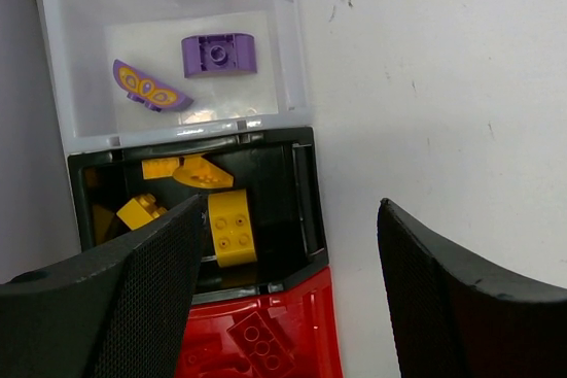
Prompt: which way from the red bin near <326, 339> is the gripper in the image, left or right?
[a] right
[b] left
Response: b

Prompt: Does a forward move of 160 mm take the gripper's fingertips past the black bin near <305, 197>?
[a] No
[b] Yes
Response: b

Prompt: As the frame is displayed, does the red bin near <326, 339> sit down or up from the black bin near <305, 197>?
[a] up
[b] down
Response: b

